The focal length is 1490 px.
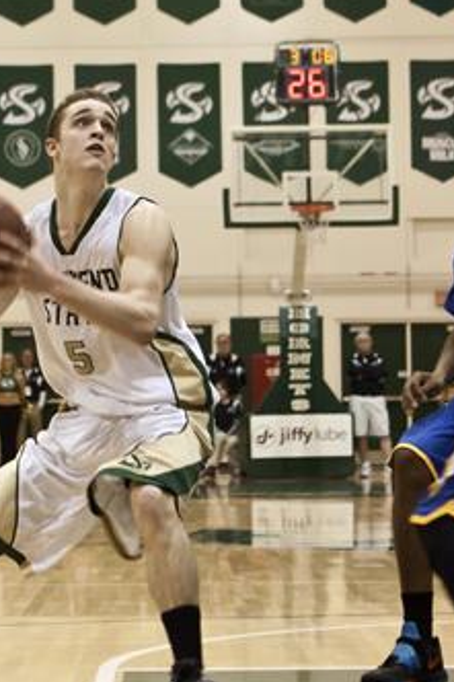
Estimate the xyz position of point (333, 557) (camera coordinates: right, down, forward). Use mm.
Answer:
(720, 1457, 10190)

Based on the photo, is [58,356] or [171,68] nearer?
[58,356]

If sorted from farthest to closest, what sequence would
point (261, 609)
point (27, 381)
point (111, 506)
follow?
point (27, 381), point (261, 609), point (111, 506)

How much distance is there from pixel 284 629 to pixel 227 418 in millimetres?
11393

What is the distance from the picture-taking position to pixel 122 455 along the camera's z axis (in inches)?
197

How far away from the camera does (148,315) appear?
169 inches

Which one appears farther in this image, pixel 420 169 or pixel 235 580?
pixel 420 169

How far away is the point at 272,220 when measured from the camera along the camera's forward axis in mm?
19022

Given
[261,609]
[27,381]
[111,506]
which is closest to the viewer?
[111,506]

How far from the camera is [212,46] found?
21.9 m

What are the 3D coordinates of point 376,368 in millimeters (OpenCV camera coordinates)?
(1915, 351, 19113)

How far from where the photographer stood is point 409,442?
5.03 meters

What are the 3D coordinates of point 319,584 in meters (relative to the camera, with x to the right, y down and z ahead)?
(0.54, 1.41, 8.78)

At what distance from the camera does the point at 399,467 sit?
504 centimetres

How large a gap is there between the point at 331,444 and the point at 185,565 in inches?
502

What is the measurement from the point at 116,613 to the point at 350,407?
11.1 metres

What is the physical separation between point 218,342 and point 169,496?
1486 cm

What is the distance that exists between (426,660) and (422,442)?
2.37 ft

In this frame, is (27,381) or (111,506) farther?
(27,381)

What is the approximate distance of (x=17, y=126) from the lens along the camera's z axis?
71.5 ft

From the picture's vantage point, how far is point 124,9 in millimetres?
21930

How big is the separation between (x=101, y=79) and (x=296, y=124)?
2973mm

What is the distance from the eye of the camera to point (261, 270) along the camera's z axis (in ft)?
71.9
